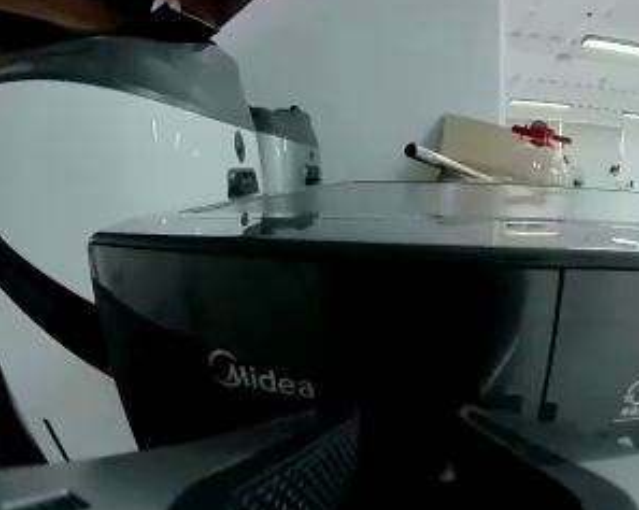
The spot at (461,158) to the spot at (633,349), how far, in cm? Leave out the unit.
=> 135
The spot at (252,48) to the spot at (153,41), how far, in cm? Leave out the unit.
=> 128
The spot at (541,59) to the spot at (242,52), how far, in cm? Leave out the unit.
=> 402
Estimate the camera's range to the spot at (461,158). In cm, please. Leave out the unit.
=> 124
